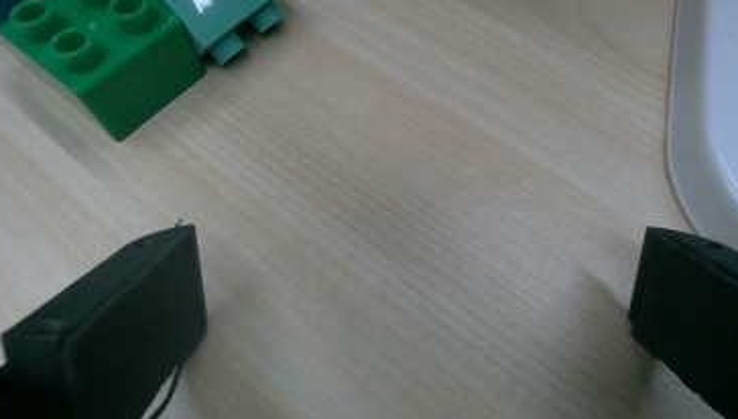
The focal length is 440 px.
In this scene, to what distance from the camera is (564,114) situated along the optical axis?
12.2cm

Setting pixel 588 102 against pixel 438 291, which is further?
pixel 588 102

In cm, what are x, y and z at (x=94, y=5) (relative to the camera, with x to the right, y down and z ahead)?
(-7.0, -5.2, 11.4)

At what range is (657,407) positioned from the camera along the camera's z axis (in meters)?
0.09

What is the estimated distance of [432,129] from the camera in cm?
12.0

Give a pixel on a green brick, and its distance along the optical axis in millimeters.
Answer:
(100, 43), 109 millimeters

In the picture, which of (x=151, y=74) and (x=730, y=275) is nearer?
(x=730, y=275)

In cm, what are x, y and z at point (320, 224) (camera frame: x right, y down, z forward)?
(-1.2, 0.4, 10.8)

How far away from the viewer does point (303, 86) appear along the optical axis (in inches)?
5.02

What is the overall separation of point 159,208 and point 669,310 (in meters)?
0.11

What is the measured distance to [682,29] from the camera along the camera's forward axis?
13.1cm

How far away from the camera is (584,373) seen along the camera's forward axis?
0.09 meters

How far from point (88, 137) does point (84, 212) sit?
2.4cm

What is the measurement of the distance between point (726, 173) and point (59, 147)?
16.6 cm

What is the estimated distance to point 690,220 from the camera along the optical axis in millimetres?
106

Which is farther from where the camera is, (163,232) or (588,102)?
(588,102)

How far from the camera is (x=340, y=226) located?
107 mm

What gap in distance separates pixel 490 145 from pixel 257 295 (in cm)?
7.0
